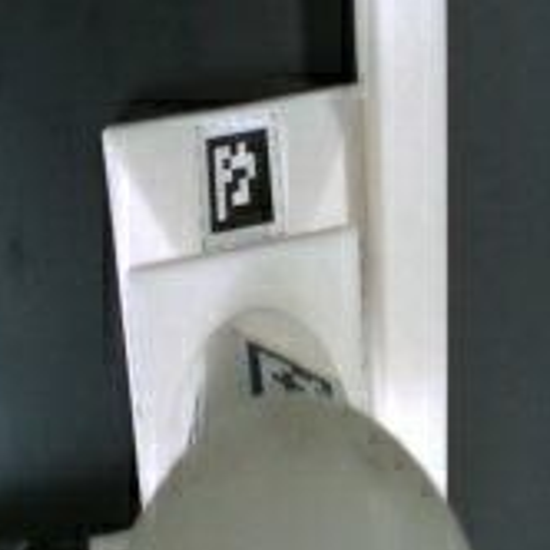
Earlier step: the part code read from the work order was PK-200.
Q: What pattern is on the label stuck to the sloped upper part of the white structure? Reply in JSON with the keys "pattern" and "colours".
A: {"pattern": "blocky pixel-like marker", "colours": ["black", "white"]}
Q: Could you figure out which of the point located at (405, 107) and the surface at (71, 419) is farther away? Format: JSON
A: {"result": "surface at (71, 419)"}
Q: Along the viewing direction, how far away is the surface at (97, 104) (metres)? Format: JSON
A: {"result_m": 0.180}
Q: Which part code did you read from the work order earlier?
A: The part code I read from the work order was PK-200.
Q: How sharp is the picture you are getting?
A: Somewhat blurry and low-resolution.
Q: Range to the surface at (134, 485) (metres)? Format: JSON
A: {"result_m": 0.200}
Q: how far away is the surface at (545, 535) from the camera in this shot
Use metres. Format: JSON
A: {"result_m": 0.219}
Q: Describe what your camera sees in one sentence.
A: A pale, rounded object at the bottom edge sits in front of a white structure carrying black-and-white printed markers, with dark surfaces on both sides.
